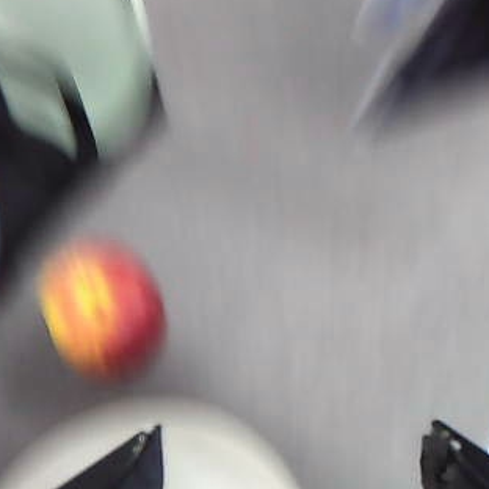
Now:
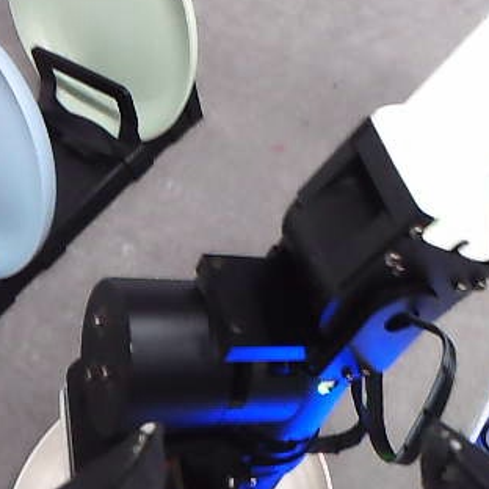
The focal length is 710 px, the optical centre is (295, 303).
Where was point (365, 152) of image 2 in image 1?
moved
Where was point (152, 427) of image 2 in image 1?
on the gripper
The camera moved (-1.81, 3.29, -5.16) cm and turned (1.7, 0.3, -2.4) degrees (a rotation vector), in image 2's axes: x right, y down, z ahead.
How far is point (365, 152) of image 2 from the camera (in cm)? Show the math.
Same point in image 1: it moved, so can't triangulate
Depth by eye: about 24.3 cm
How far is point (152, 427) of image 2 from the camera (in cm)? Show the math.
Same point in image 1: it moves with the camera, so can't triangulate
Depth by eye: about 13.0 cm
